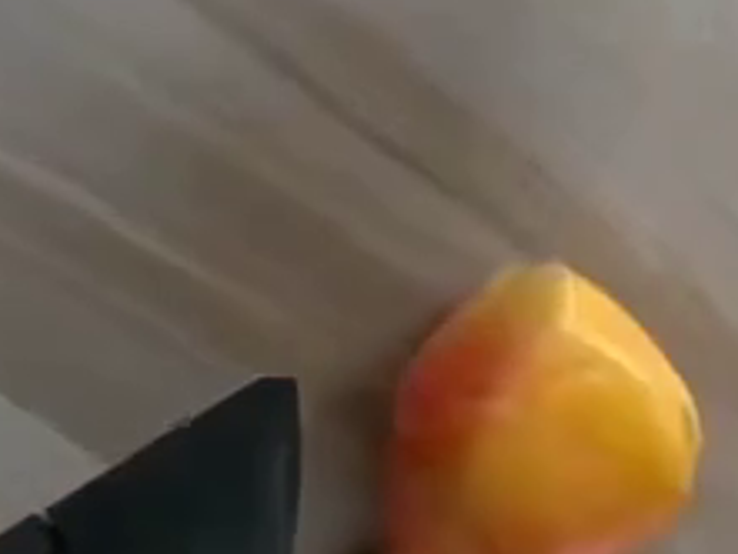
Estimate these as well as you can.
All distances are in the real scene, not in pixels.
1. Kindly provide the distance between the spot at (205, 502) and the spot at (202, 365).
The vector from the spot at (205, 502) to the spot at (202, 365) has a length of 46 mm.
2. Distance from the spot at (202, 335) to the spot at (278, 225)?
The distance separating the spot at (278, 225) and the spot at (202, 335) is roughly 15 mm.
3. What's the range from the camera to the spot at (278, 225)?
Seen from the camera, the spot at (278, 225) lies at a depth of 123 mm.
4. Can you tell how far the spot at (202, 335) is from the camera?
Relative to the camera, the spot at (202, 335) sits at a depth of 125 mm.
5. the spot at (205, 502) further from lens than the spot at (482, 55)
No
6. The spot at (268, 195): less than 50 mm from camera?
No
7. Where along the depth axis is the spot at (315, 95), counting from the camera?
The spot at (315, 95) appears at a camera distance of 121 mm.
